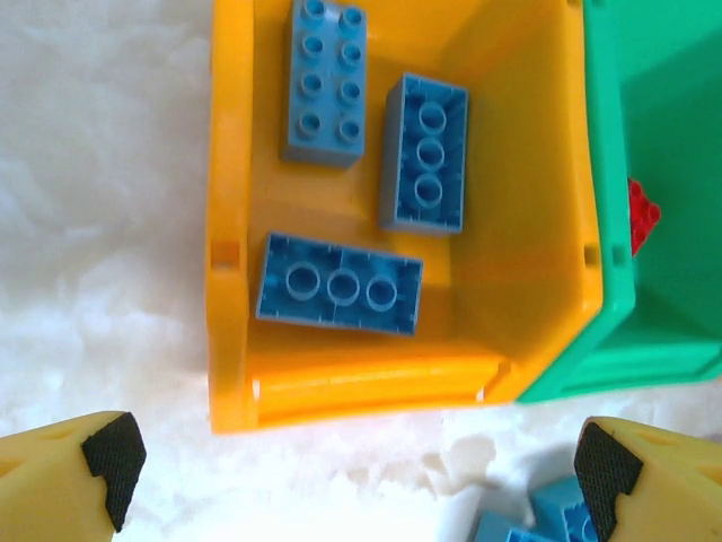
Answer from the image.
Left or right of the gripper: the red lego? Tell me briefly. Right, as far as I can tell.
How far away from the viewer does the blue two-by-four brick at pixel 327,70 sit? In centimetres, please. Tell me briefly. Close to 17.6 cm.
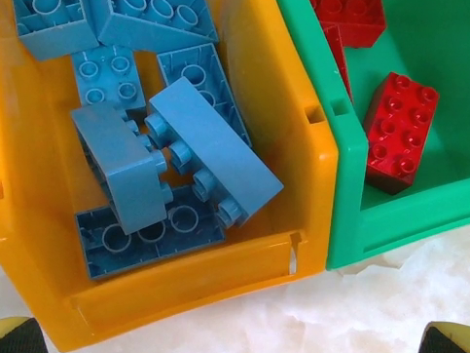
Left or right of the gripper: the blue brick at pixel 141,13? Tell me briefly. Left, as far as I can tell.
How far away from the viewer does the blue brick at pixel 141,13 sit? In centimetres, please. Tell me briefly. Close to 18.9 cm.
